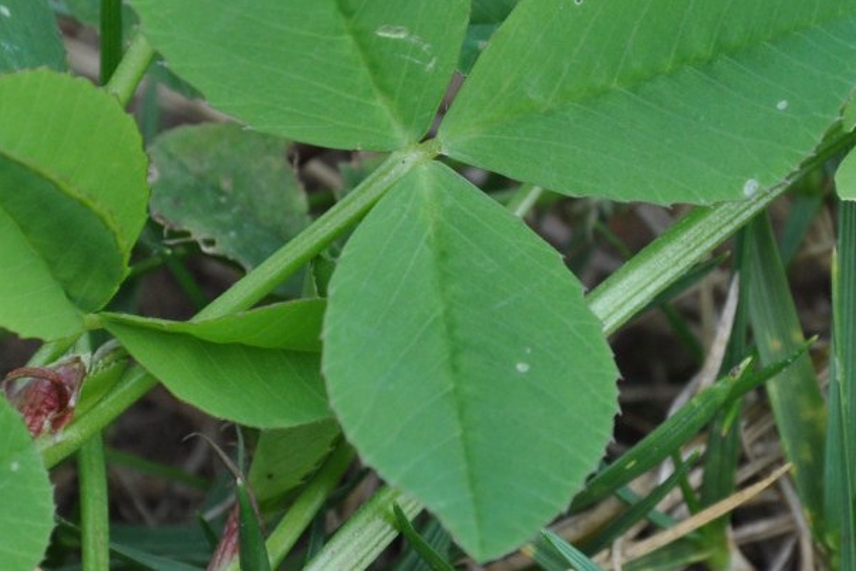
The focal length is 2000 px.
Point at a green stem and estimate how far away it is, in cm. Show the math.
Position in the image: (249, 291)
Edge pixels: (44, 459), (433, 141)
Span in the image = √((433 − 44)² + (459 − 141)²) = 502 px
Actual span ≈ 2.5 cm
Depth = focal length × actual span / span in the image = 2000 × 2.5 / 502 = 10.0 cm
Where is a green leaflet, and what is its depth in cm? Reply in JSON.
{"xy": [669, 61], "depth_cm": 9.7}
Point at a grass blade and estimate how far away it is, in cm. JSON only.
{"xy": [853, 378], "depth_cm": 10.8}
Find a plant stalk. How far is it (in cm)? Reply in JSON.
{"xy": [307, 504], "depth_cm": 10.4}
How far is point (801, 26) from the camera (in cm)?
9.7
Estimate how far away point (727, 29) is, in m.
0.097
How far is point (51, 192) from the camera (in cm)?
9.0
